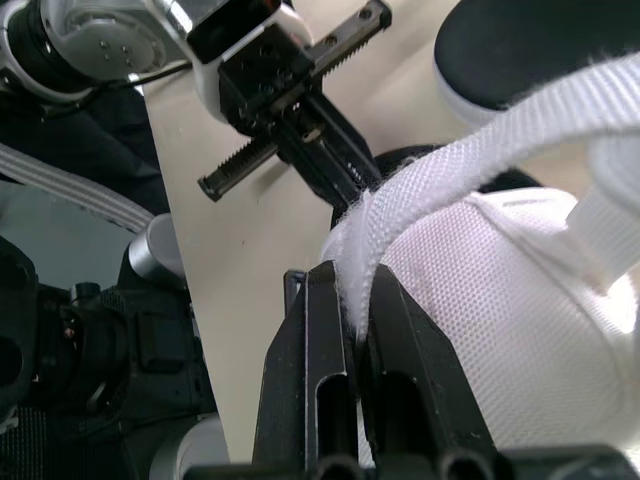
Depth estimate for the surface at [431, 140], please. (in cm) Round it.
19 centimetres

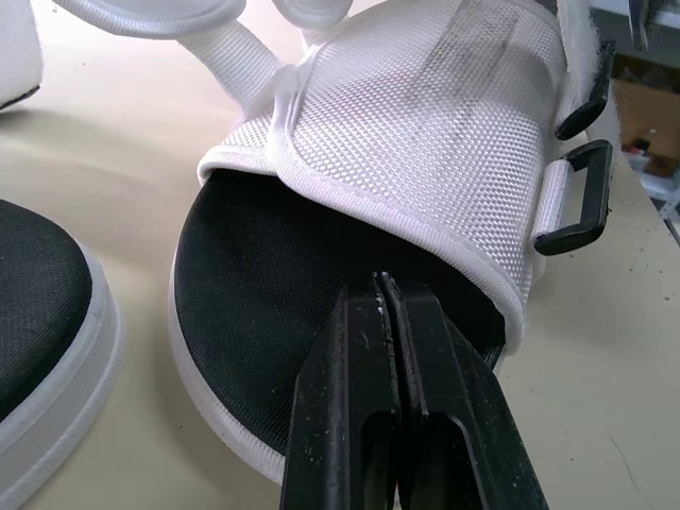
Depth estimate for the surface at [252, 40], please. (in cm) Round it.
11 centimetres

